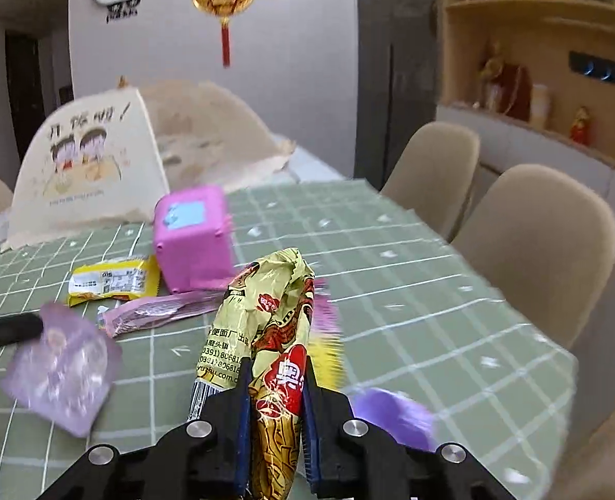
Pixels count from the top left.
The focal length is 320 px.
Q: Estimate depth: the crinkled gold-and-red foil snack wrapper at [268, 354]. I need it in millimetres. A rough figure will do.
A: about 114 mm
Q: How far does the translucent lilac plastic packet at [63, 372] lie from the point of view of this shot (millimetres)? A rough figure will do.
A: about 146 mm
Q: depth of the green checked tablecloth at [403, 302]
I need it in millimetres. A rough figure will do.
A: about 306 mm
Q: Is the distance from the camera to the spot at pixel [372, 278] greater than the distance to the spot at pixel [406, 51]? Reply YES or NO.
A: NO
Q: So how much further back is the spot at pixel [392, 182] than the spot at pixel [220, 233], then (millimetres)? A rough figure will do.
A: about 918 mm
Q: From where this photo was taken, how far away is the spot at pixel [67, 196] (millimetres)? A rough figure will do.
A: about 425 mm
